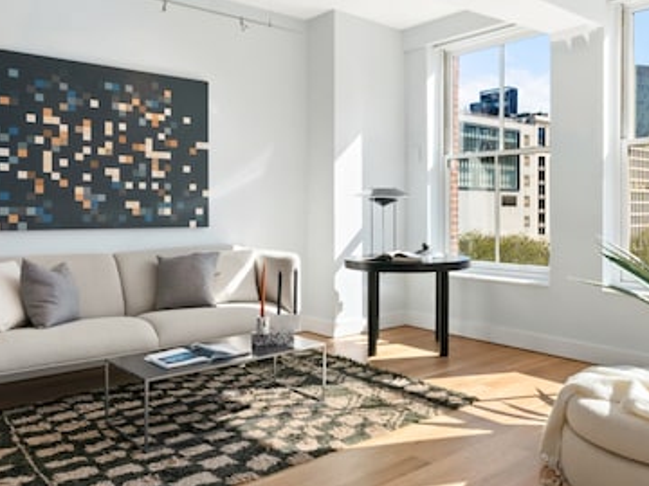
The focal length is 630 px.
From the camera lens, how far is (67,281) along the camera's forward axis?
405 centimetres

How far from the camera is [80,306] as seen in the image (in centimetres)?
423

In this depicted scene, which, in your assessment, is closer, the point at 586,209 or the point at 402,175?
the point at 586,209

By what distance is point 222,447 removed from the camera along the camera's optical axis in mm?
3036

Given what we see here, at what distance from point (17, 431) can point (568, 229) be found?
3614 millimetres

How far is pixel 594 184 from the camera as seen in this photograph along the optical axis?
14.2 feet

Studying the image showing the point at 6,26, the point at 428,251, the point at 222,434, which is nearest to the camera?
the point at 222,434

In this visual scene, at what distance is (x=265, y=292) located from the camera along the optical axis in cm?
476

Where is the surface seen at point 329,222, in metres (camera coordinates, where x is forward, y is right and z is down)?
(5.48, 0.05, -0.18)

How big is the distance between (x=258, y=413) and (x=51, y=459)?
3.21 ft

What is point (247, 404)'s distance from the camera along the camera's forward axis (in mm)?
3657

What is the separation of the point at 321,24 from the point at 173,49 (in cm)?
132

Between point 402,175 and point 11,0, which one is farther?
point 402,175

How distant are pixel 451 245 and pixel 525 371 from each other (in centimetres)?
175

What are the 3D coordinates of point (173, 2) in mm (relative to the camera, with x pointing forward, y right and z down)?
(4912, -1125, -1835)

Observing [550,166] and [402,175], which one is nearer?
[550,166]

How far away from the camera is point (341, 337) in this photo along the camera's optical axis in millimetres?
5429

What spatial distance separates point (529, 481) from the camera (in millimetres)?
2557

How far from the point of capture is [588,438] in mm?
2341

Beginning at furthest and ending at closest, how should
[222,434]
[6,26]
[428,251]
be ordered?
[428,251], [6,26], [222,434]

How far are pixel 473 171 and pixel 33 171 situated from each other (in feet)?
11.1

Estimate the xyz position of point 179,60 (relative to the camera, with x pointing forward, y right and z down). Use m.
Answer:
(5.00, -1.10, -1.42)

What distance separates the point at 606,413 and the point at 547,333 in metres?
2.49
